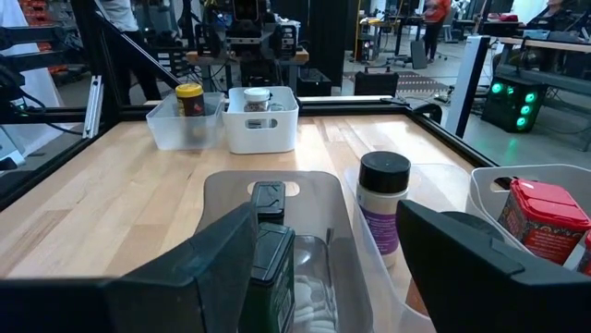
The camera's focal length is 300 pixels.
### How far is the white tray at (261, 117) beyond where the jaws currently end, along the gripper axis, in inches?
roughly 17 in

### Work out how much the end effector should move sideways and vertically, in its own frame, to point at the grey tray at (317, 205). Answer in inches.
right 1 in / down 4 in

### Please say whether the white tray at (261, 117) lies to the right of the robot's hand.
nope

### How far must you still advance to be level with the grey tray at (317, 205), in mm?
roughly 202 mm

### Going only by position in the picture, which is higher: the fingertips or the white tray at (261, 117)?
the white tray at (261, 117)

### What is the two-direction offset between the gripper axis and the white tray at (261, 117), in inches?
left 3 in / down 2 in

